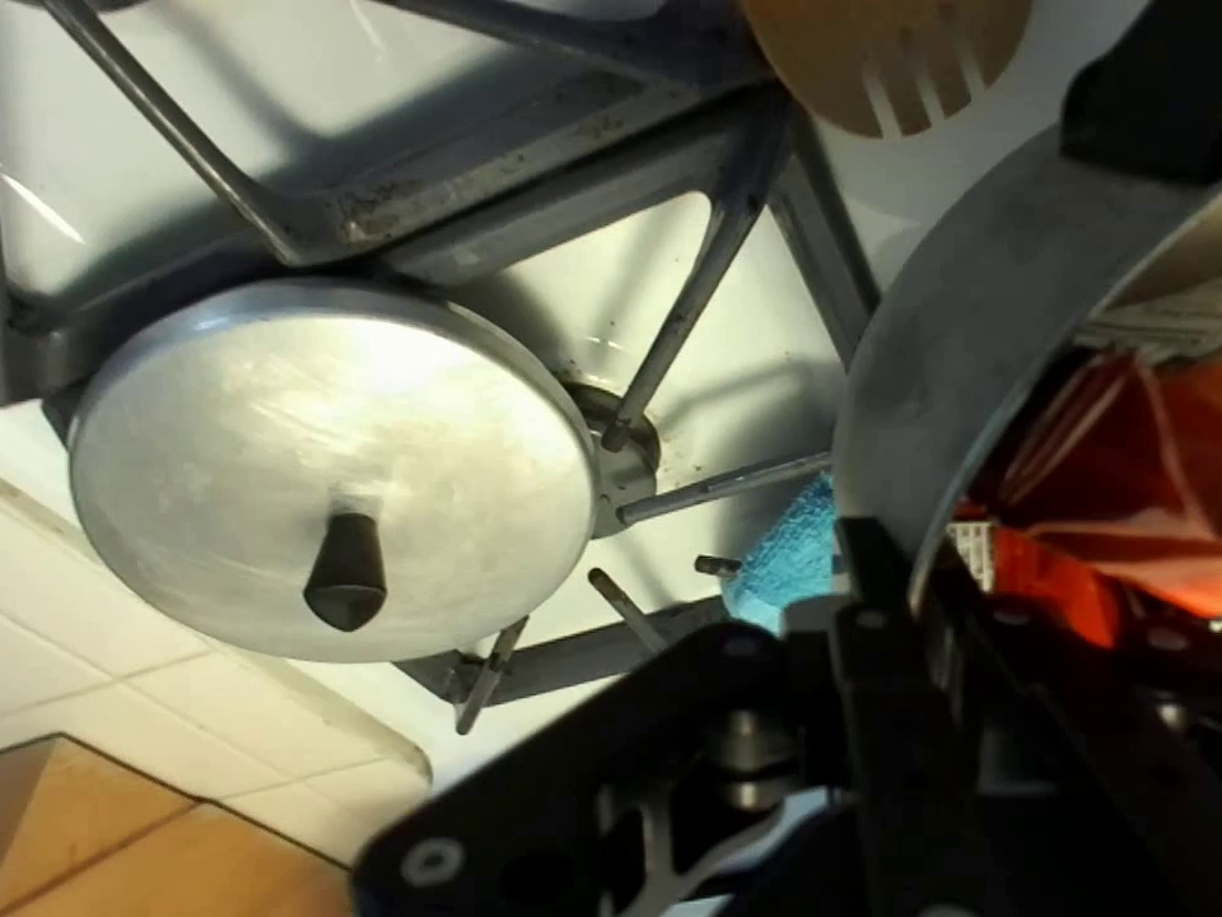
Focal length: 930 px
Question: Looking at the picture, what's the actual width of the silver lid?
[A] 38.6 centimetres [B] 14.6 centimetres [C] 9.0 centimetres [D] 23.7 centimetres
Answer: B

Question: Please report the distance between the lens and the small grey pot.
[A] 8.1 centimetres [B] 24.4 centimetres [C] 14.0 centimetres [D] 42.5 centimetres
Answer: C

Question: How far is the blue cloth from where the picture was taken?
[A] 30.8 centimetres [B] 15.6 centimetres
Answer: A

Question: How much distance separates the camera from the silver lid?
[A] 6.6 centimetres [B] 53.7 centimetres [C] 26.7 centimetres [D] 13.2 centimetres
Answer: C

